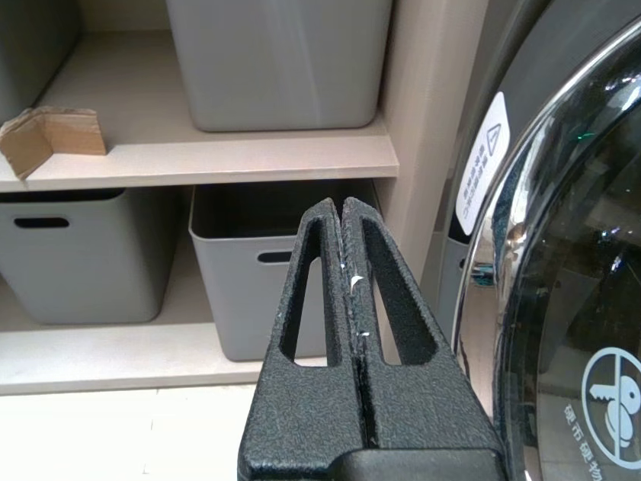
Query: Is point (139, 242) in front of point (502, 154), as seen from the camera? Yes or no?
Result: no
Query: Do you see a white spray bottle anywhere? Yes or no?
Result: no
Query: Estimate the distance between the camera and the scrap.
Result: approx. 53.8 centimetres
